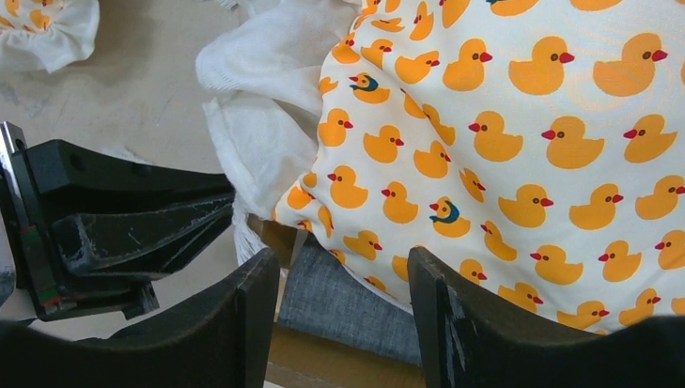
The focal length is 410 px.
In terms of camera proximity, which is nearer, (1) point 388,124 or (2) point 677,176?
(2) point 677,176

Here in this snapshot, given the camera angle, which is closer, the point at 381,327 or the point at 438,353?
the point at 438,353

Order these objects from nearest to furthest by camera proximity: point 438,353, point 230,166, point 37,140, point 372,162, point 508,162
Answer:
point 438,353 < point 508,162 < point 372,162 < point 230,166 < point 37,140

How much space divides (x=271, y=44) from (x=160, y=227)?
0.10m

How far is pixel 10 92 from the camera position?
39.2cm

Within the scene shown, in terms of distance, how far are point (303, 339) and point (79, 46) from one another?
0.29 metres

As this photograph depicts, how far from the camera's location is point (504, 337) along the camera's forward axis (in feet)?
0.22

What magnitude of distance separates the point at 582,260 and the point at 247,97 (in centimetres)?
16.6

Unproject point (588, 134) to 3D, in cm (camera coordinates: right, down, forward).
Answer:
(7.0, -1.7, 11.4)

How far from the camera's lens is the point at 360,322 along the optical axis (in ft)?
0.69

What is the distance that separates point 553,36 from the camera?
0.11 meters

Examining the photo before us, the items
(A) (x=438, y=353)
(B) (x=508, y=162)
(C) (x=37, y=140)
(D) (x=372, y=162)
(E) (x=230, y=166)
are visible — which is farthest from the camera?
(C) (x=37, y=140)

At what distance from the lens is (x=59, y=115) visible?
375 millimetres

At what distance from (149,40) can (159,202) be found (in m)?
0.21

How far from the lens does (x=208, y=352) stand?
76 mm

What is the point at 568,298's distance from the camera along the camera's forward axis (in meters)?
0.14

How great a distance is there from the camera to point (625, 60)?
104 mm

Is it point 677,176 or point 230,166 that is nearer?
point 677,176

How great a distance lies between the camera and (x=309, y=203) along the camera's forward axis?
185 millimetres

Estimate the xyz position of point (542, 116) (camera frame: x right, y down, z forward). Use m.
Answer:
(0.059, -0.023, 0.118)

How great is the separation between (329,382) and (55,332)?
310mm

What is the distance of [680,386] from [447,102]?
0.11 metres

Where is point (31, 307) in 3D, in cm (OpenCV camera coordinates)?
(-11.6, 4.2, 15.2)
